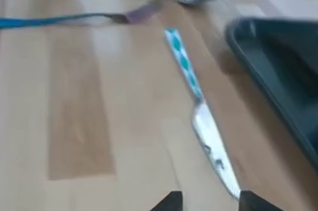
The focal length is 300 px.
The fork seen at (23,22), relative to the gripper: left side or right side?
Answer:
left
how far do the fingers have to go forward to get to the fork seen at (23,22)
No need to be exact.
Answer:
10 inches
